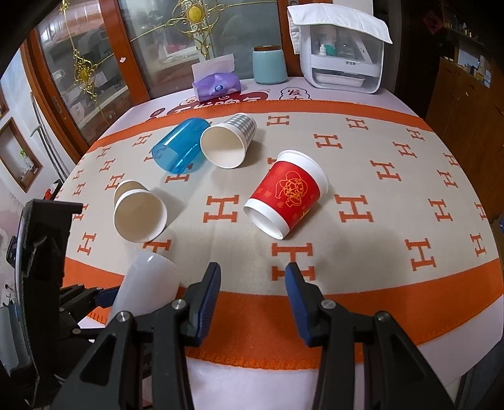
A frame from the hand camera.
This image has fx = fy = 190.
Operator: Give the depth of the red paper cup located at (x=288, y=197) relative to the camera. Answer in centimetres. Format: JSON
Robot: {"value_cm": 17.7}
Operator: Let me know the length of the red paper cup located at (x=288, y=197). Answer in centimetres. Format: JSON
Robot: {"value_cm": 9.6}
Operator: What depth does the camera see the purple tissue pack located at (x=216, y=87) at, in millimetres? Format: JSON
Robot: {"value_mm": 459}
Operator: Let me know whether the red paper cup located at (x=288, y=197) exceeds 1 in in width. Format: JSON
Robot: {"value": true}
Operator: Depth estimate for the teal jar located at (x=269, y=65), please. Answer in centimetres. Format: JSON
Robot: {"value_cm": 45.6}
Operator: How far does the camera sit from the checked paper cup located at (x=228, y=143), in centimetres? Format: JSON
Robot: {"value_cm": 26.5}
